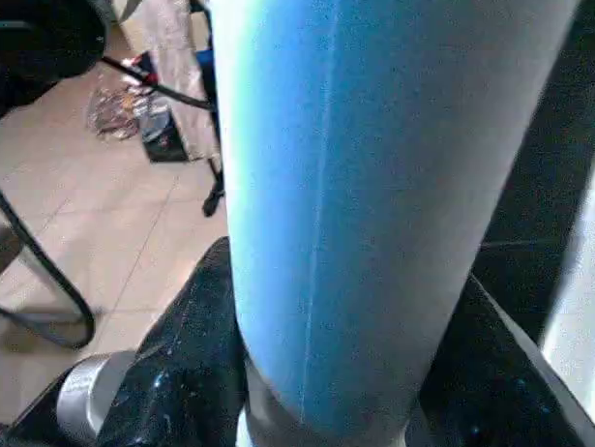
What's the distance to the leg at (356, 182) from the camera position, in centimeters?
4.8 centimeters
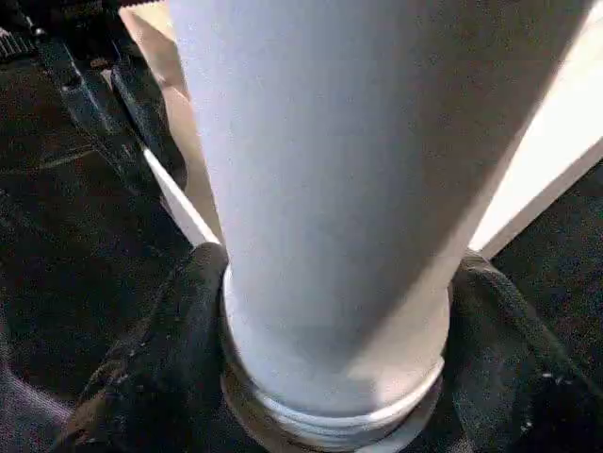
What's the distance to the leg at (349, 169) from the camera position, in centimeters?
4.3 centimeters
